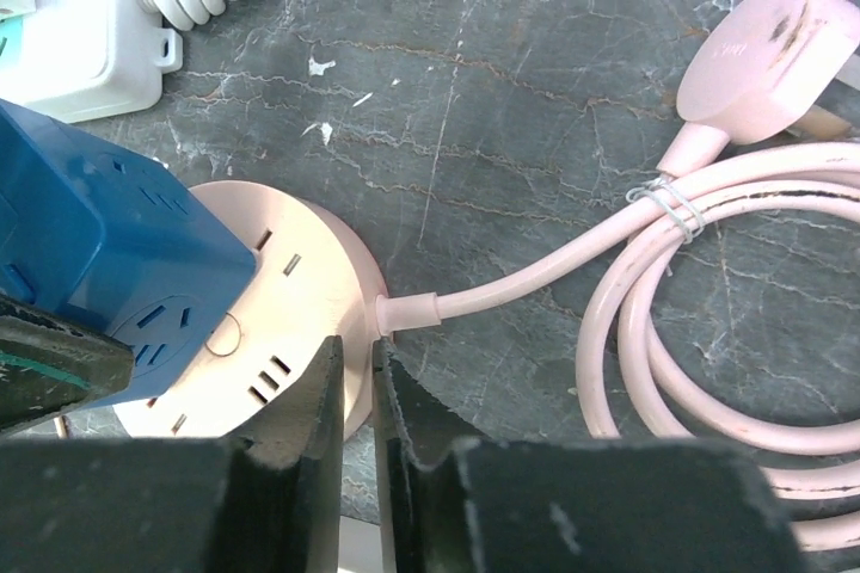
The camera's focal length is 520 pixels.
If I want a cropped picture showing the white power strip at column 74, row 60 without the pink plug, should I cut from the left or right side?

right

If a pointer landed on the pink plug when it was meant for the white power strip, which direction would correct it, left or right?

left

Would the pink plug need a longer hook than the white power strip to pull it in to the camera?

no

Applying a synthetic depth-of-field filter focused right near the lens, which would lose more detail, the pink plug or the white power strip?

the white power strip

